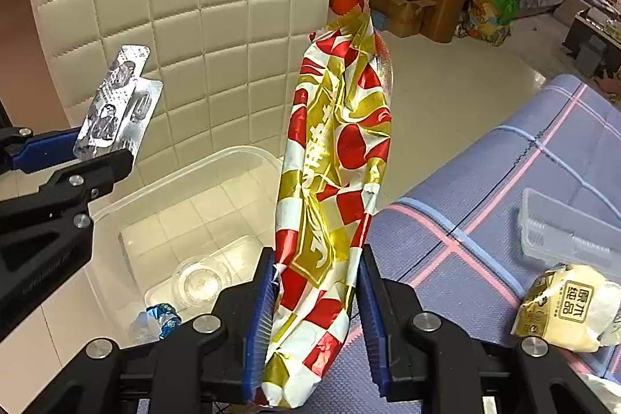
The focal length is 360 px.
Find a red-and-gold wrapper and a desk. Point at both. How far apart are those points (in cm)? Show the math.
Red-and-gold wrapper: pixel (334, 177), depth ≈ 13.6 cm
Desk: pixel (579, 177), depth ≈ 27.8 cm
Gap in the image plane ≈ 24.7 cm
Depth gap = 27.8 − 13.6 = 14.2 cm
Distance = √(gap in the image plane² + depth gap²) = √(24.7² + 14.2²) = 28.5 cm
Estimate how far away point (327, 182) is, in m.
0.134
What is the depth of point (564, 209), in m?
0.224
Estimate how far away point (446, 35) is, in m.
2.125
